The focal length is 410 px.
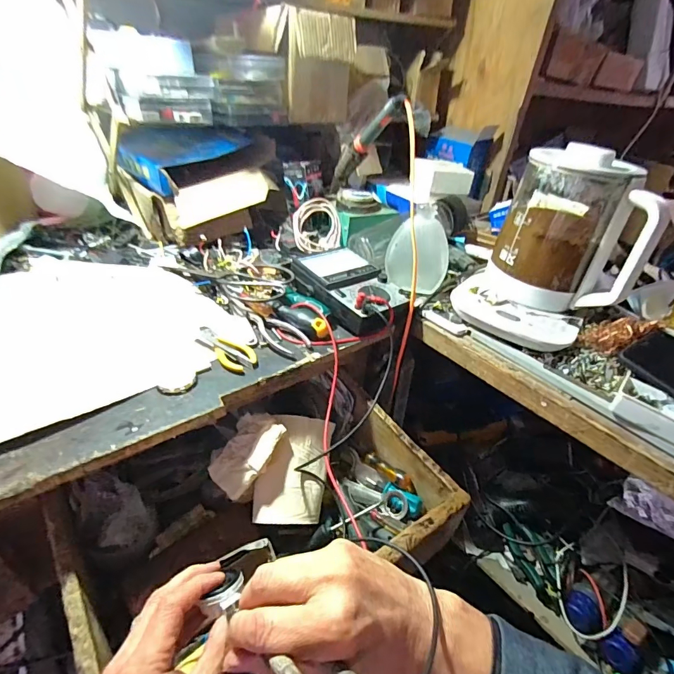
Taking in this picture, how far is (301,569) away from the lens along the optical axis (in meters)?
0.257

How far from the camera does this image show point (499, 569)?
694 millimetres

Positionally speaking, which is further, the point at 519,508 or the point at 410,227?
the point at 519,508

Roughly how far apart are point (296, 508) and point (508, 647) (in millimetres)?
271

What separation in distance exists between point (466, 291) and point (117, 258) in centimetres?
54.6

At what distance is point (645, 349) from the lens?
18.40 inches

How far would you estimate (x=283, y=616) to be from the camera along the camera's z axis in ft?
0.778

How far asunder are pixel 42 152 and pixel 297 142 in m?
0.445

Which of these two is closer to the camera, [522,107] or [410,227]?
[410,227]

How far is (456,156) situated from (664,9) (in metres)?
0.819

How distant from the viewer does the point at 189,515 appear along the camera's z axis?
0.493m

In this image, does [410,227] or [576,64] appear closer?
[410,227]

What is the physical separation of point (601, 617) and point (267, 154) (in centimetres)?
91.4

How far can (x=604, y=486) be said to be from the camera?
0.730m

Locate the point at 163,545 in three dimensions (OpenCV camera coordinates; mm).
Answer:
(-199, 239, 468)

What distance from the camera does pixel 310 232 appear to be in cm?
75.7

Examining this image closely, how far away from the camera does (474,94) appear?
1004 millimetres

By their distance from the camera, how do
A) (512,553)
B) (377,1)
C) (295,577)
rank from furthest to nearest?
(377,1)
(512,553)
(295,577)

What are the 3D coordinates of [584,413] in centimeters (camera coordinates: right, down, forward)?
(27.9, 8.7, 45.7)

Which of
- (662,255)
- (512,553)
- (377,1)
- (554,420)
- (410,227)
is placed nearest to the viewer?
(554,420)

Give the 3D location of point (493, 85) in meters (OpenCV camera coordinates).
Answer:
(0.367, -0.590, 0.965)

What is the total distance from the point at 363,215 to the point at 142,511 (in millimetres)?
560

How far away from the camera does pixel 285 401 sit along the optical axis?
640mm
